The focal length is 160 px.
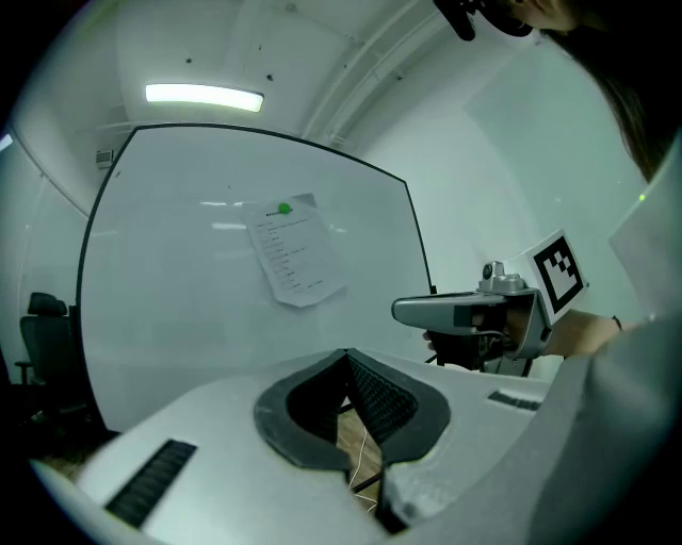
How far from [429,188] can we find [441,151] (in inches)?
14.09

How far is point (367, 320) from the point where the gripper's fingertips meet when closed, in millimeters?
389

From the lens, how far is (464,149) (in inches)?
34.94

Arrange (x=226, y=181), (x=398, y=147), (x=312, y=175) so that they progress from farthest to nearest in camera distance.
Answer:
(x=398, y=147) > (x=312, y=175) > (x=226, y=181)

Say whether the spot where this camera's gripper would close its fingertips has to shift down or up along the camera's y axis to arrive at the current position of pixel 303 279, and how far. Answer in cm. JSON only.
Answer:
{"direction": "up", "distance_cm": 3.3}

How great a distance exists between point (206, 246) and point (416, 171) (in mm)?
1603

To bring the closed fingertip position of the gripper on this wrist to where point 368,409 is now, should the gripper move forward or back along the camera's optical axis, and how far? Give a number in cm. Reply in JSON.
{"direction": "back", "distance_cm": 3.5}

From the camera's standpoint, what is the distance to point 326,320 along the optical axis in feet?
1.361

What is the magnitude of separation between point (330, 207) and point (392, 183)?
1.409 feet

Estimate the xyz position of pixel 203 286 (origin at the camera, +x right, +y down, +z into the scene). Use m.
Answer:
(-0.300, 0.034, 0.284)

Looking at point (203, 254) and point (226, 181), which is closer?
point (203, 254)

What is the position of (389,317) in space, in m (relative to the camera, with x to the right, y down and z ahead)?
(0.163, 0.159, 0.528)

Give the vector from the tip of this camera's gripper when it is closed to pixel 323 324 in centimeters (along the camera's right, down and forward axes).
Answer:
(-5.6, 8.5, 29.9)

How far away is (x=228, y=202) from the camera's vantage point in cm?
34.0

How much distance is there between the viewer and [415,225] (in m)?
0.736

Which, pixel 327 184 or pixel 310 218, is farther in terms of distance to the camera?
pixel 327 184

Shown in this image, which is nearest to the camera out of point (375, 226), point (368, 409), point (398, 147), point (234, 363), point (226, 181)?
point (368, 409)

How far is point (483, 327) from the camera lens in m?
0.109

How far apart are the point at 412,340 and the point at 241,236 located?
667mm

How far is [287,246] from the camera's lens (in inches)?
15.78

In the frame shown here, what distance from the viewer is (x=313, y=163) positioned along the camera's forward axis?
1.635 ft

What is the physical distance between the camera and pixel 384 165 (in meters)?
1.520

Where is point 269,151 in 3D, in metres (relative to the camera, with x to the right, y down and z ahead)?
(-0.233, -0.385, 0.419)

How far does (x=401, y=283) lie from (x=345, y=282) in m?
0.248

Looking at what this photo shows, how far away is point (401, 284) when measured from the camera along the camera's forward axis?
23.28 inches

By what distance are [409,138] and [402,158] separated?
0.737 feet

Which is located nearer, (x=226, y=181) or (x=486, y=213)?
(x=226, y=181)
